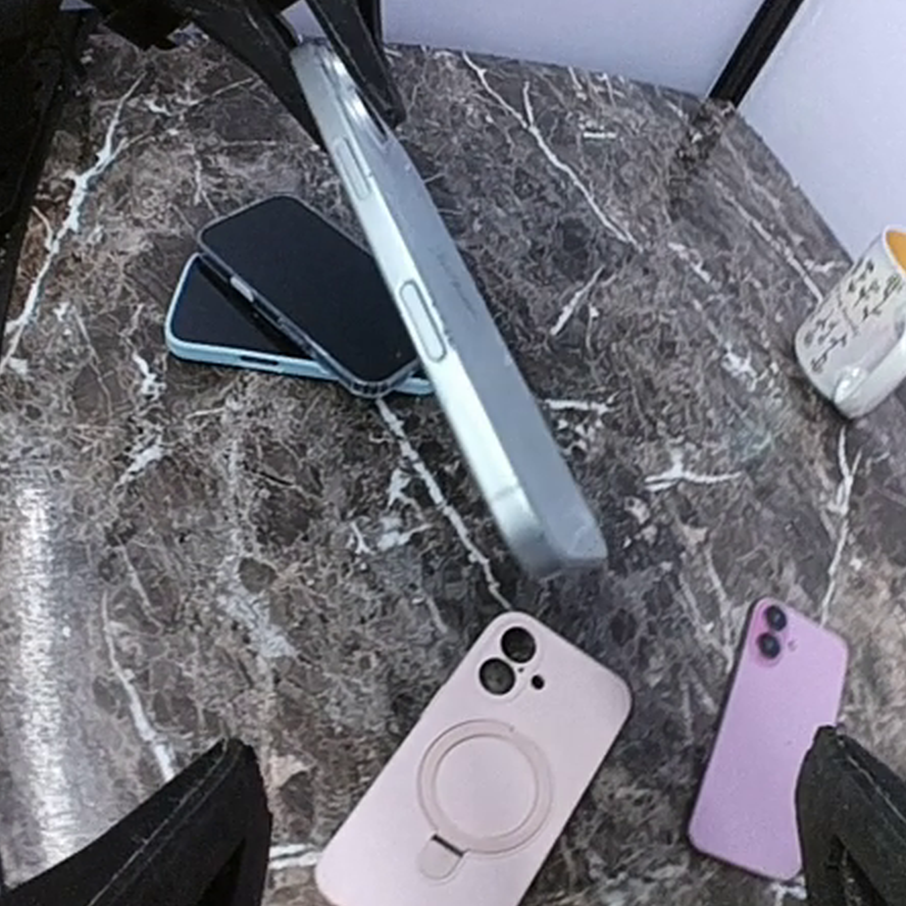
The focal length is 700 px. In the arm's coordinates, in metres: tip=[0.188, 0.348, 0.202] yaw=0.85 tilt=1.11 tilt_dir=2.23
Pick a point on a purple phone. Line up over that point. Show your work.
Purple phone: pixel (788, 678)
Spot straight below the gripper: (364, 830)
Offset right in the picture ≈ 0.213 m
Offset up in the picture ≈ 0.079 m
Picture right, in the arm's axes = (cos(yaw), sin(yaw)) = (cos(0.85), sin(0.85)) = (0.660, 0.751)
Picture up, in the arm's axes = (-sin(yaw), cos(yaw)) = (-0.751, 0.660)
Move = offset right × picture right + offset up × picture up = 0.213 × (0.660, 0.751) + 0.079 × (-0.751, 0.660) = (0.081, 0.212) m
New position = tip + move = (0.188, 0.348) + (0.081, 0.212) = (0.269, 0.560) m
Distance to move = √(0.081² + 0.212²) = 0.227 m
Lined up before moving (within 0.02 m)? 0.227 ≥ 0.02, so no
